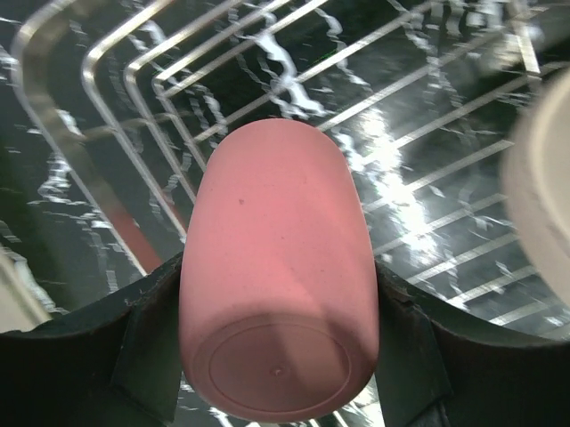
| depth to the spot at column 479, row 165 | 23.6 centimetres. |
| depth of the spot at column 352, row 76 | 22.1 centimetres. |
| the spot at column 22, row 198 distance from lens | 25.1 centimetres. |
